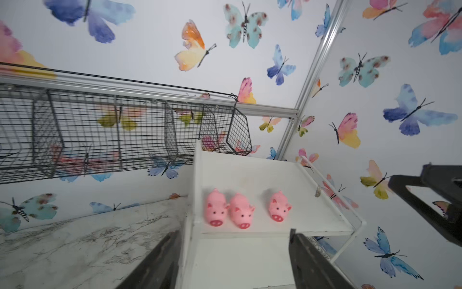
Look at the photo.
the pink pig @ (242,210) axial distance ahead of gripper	10 cm
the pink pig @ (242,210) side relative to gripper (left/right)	right
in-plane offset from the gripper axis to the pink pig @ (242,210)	1 cm to the right, then 9 cm down
